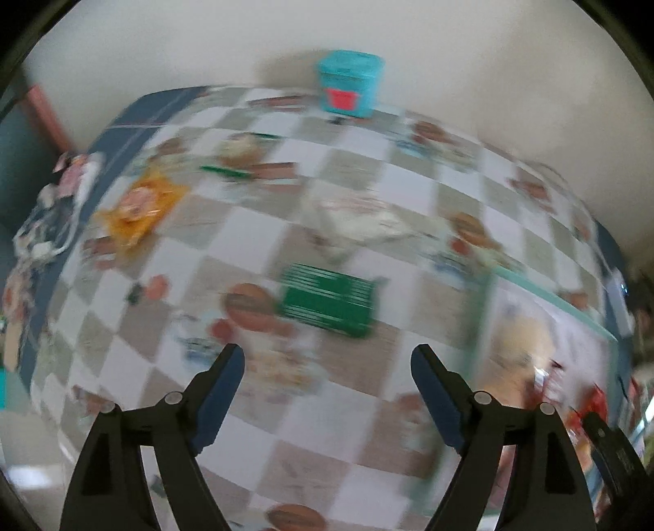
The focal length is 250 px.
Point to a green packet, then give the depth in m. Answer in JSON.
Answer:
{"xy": [330, 302], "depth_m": 0.185}

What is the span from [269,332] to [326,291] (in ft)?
0.20

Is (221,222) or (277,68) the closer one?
(221,222)

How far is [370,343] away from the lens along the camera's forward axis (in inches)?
7.83

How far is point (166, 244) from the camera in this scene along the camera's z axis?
0.23m

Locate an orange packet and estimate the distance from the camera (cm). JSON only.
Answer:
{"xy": [139, 208], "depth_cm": 20.3}

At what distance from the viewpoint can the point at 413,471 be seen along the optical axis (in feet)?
0.52

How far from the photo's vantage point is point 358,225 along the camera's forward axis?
0.710 ft

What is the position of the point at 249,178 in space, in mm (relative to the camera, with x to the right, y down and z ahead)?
(-87, -116, 259)

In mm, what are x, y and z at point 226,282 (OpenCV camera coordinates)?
(-90, 1, 215)

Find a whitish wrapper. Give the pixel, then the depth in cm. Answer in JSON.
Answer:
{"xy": [359, 220], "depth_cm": 21.8}

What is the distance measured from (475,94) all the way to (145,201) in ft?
1.51

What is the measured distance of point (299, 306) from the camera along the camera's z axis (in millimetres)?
183

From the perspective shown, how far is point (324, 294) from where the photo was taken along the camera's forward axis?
0.612 feet

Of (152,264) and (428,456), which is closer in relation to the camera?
(428,456)

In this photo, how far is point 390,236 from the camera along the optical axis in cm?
22.9

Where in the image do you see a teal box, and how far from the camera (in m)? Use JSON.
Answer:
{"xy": [349, 83], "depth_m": 0.247}

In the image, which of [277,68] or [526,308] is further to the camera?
[277,68]

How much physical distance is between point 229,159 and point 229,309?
0.560ft

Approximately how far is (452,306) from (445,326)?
0.070ft

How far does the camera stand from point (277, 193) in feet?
0.82
